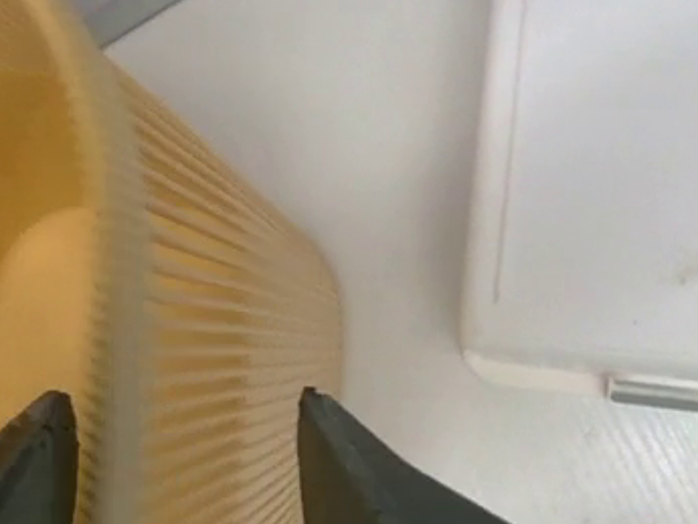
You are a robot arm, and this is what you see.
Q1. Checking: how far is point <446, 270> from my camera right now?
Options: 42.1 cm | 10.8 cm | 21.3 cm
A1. 42.1 cm

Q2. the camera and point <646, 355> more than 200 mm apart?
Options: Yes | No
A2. Yes

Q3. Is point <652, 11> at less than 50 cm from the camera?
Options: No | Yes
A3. Yes

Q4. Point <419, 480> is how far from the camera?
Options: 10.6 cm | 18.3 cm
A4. 10.6 cm

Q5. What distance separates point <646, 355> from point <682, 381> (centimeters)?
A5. 1.8 cm.

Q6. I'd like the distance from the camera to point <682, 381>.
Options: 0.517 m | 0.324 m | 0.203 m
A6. 0.324 m

